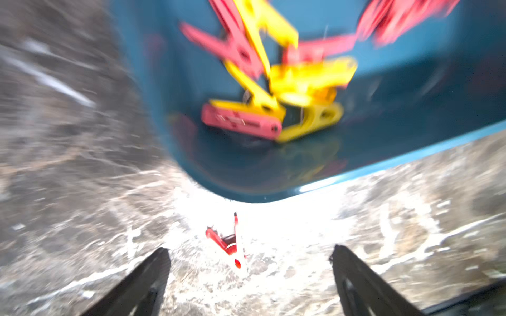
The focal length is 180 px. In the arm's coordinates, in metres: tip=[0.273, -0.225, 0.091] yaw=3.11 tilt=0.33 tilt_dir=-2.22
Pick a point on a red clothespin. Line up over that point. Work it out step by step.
Red clothespin: pixel (234, 49)
Going straight down, the gripper lands at: (234, 197)
Offset right in the image ≈ 0.001 m
Offset up in the image ≈ 0.108 m
Image right, in the arm's axes = (cos(yaw), sin(yaw)) = (cos(3.11), sin(3.11)) = (-1.000, 0.032)
Image up, in the arm's axes = (-sin(yaw), cos(yaw)) = (-0.032, -1.000)
Move = offset right × image right + offset up × image up = 0.001 × (-1.000, 0.032) + 0.108 × (-0.032, -1.000) = (-0.004, -0.108) m
New position = tip + move = (0.273, -0.225) + (-0.004, -0.108) = (0.269, -0.333) m
Distance to move = √((-0.004)² + (-0.108)²) = 0.108 m
Lined up to begin with (within 0.02 m)? 0.108 ≥ 0.02, so no
